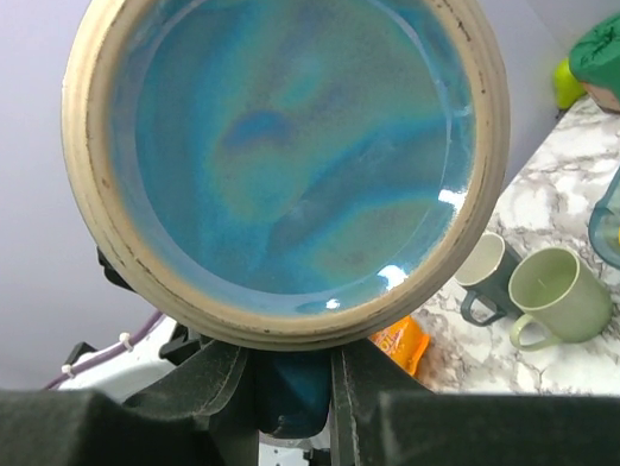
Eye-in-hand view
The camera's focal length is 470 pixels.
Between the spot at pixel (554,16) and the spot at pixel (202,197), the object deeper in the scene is the spot at pixel (554,16).
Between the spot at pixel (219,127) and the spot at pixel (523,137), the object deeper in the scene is the spot at pixel (523,137).
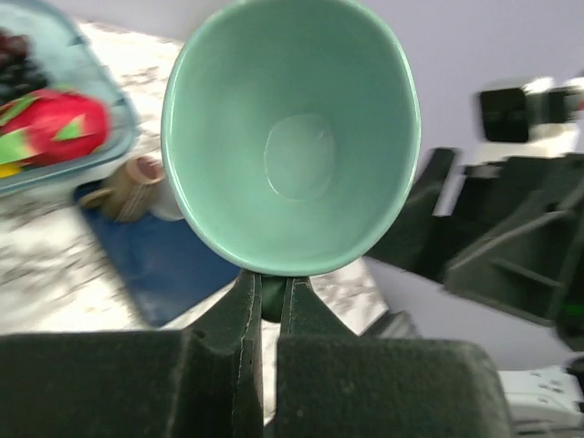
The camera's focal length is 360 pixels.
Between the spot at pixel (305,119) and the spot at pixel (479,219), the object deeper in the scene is the spot at pixel (479,219).
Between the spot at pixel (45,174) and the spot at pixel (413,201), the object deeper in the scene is the spot at pixel (45,174).
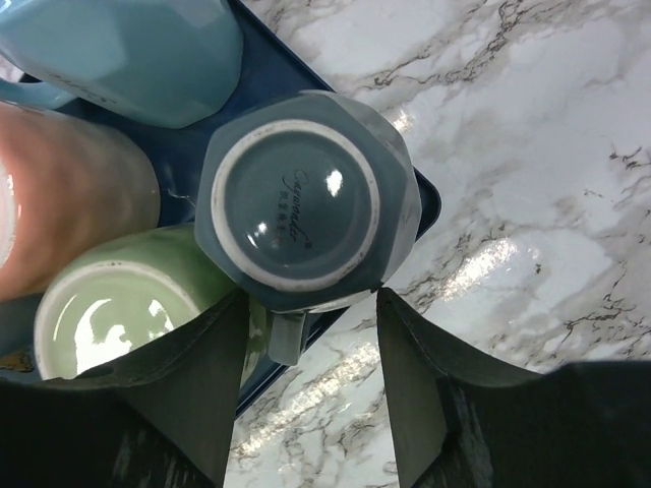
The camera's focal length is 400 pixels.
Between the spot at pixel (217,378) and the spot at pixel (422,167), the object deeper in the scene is the spot at pixel (422,167).
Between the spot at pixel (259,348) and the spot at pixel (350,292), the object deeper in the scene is the spot at pixel (259,348).
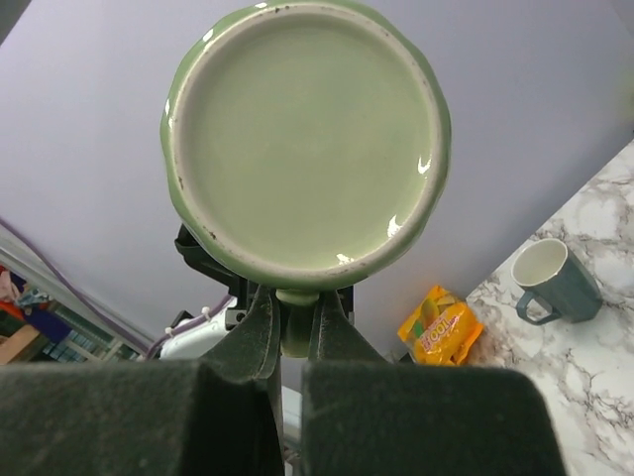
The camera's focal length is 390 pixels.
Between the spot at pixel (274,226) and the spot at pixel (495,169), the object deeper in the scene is the spot at pixel (495,169).
